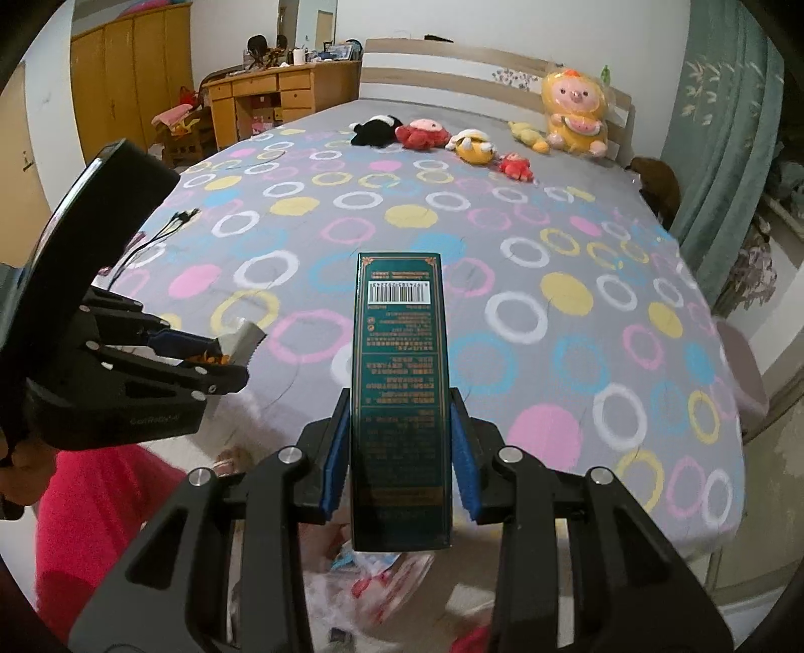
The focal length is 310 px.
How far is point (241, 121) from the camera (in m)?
1.796
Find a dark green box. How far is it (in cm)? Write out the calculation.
Position in the image: (400, 379)
Opposite edges: (351, 403), (448, 401)
Apparent size = sqrt((448 - 351)^2 + (403 - 401)^2) = 97 px
Physical size ≈ 3.4 cm
Distance = focal length * physical size / apparent size = 310 * 3.4 / 97 = 10.9 cm
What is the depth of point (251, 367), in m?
0.358
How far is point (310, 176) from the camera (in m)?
0.773
